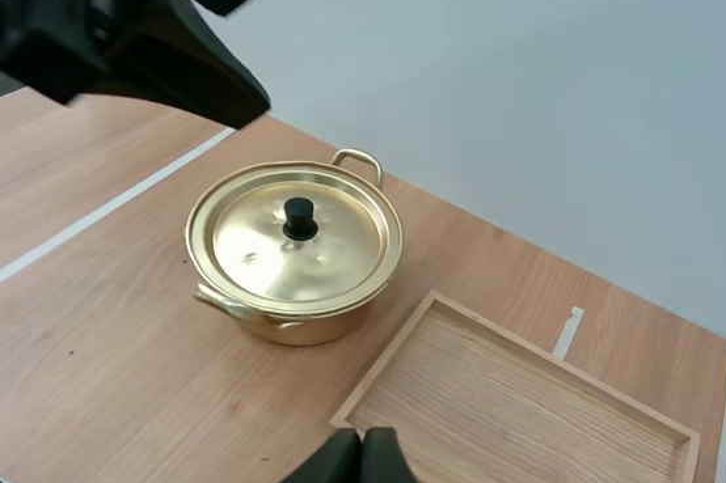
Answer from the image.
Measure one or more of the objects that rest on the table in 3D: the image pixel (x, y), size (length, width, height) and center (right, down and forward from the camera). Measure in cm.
- gold pot with lid: [296, 253]; [30.1, 16.5, 10.2]; [-5.4, -3.1, 48.5] cm

